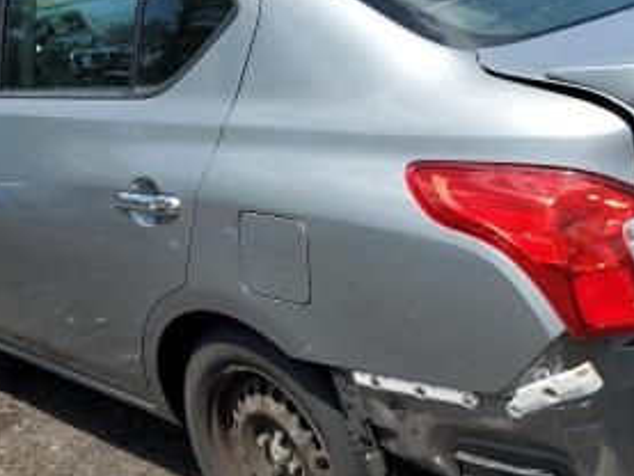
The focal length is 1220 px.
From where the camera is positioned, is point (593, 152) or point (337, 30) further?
point (337, 30)

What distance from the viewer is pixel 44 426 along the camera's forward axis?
4.27 m

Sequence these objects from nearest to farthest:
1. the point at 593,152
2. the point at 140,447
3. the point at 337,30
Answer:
the point at 593,152
the point at 337,30
the point at 140,447

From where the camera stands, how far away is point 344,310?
2.53m

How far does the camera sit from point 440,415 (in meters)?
2.48

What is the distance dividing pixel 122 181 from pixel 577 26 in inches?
46.7

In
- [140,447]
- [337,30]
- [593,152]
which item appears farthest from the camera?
[140,447]

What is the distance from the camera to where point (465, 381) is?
239 centimetres

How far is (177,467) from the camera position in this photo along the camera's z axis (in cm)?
384

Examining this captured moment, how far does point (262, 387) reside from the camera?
3006 millimetres

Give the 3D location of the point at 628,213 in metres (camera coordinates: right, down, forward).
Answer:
(0.57, -0.04, 2.20)

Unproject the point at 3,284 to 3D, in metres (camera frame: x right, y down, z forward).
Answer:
(-0.95, 0.14, 3.71)

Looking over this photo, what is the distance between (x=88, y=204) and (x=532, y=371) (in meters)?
1.38

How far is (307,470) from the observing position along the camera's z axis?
2982 mm

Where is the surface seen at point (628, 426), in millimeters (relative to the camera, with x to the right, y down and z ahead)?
(593, 359, 2304)

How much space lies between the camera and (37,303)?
3.58 m

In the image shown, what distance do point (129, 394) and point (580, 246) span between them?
163 cm

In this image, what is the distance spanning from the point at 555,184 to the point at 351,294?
1.68 feet

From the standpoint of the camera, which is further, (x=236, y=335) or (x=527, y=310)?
(x=236, y=335)

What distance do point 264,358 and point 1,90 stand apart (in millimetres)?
1336

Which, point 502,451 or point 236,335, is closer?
point 502,451

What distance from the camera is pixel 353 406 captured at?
8.73ft

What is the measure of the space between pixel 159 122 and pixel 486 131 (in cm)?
98
